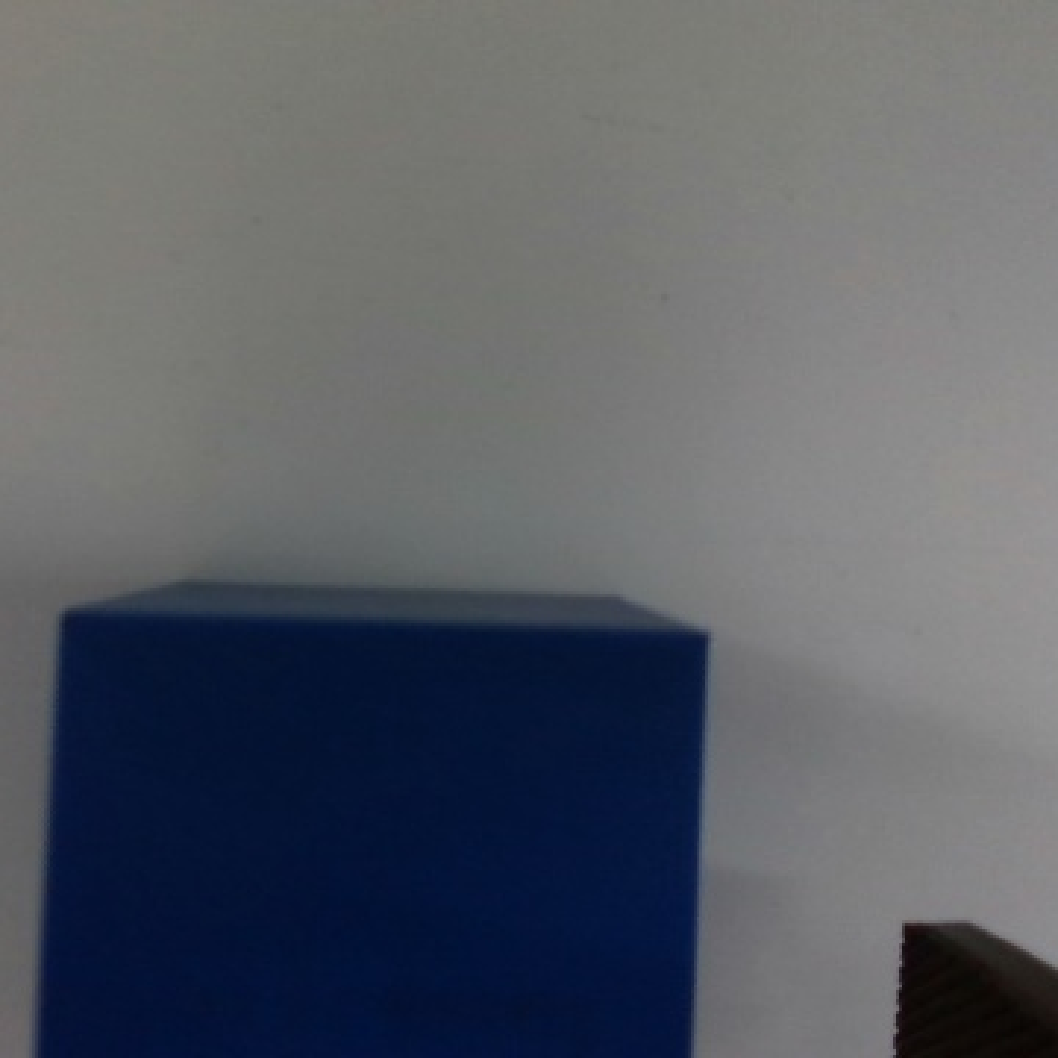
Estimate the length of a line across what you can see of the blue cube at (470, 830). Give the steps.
Real size ≈ 6.0 cm
Endpoints: (51, 818), (698, 837)
Apparent size = √((698 - 51)² + (837 - 818)²) = 647 px
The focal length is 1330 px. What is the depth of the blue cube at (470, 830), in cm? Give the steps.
Depth = focal length × real size / apparent size = 1330 × 6.0 / 647 = 12.3 cm
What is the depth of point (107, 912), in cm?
12.2
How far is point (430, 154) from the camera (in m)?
0.15
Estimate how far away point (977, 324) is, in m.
0.16
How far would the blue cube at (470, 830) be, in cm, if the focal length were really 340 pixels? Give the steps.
Depth = focal length × real size / apparent size = 340 × 6.0 / 647 = 3.2 cm
